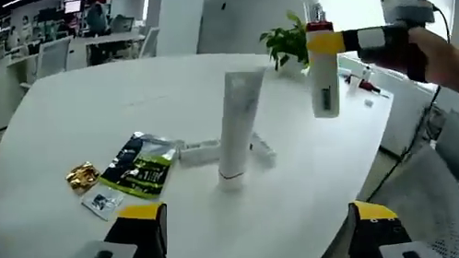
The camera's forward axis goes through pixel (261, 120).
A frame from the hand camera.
- camera frame is x right, y up, z forward. where is the bottle, in m?
= (0.080, 0.068, 0.234)
- What are the camera-frame x, y, z coordinates of the white tube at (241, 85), in m? The axes are x right, y up, z forward.
= (-0.020, 0.037, 0.223)
